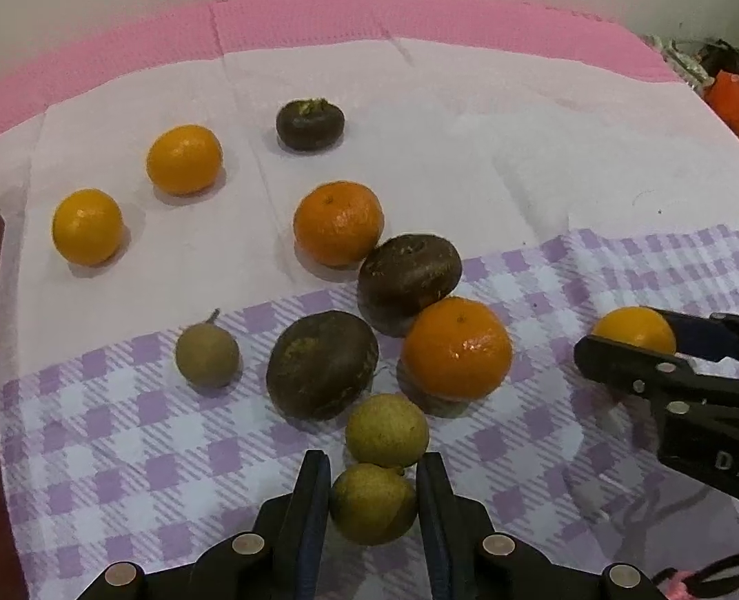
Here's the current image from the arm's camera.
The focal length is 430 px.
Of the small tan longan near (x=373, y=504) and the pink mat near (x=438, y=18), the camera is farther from the pink mat.
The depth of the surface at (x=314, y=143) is 223 millimeters.
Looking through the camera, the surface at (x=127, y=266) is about 178 millimeters away.
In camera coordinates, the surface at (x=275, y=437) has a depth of 147 millimeters.
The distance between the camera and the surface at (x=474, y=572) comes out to 67 millimeters.
